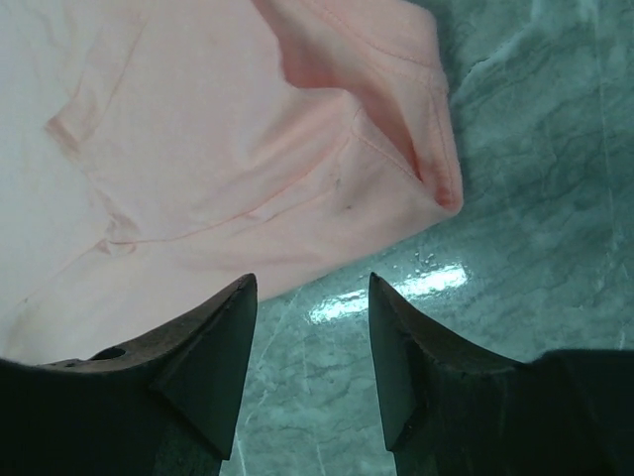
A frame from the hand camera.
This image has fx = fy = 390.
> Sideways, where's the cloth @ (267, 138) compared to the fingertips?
left: 1.0 in
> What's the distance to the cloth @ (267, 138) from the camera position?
8.4 in
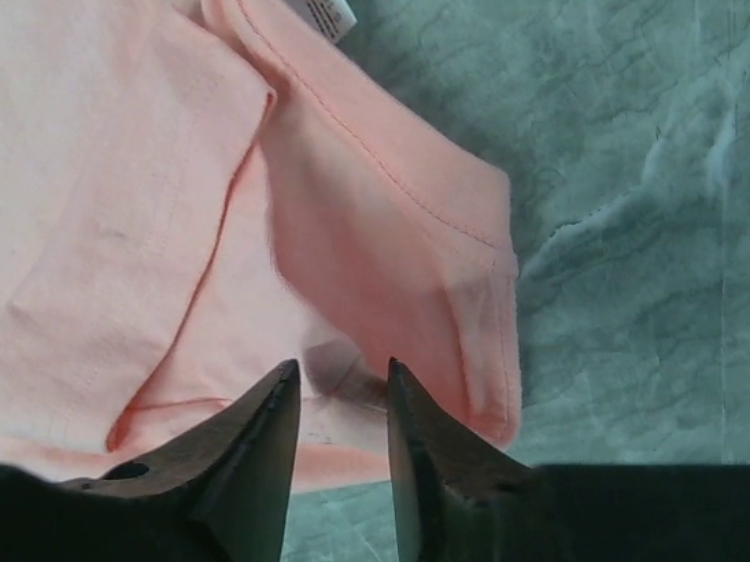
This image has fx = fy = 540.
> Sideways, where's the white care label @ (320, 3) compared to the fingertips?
left: 0.3 in
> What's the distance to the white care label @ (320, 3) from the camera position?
6.0 in
